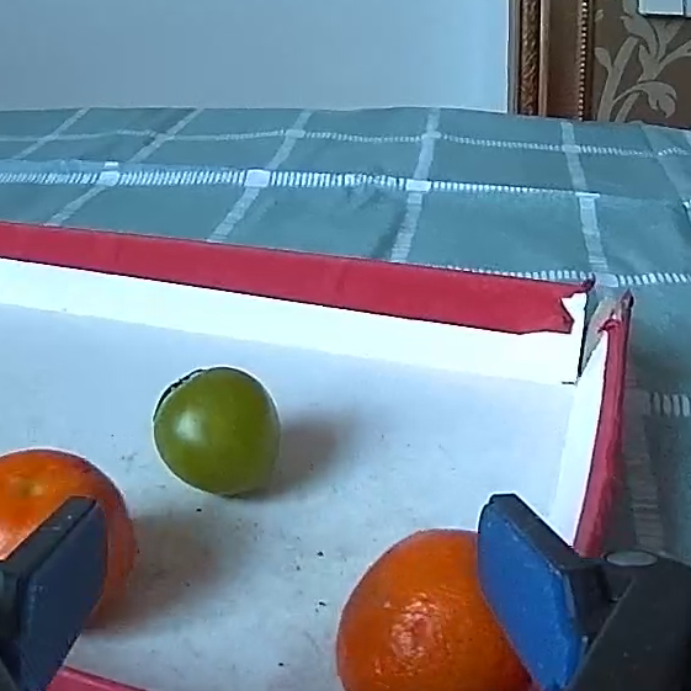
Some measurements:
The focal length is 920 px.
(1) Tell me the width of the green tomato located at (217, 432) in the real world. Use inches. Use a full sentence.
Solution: The real-world width of the green tomato located at (217, 432) is close to 1.4 in.
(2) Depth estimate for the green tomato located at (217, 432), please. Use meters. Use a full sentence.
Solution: The green tomato located at (217, 432) appears at a camera distance of 0.244 m.
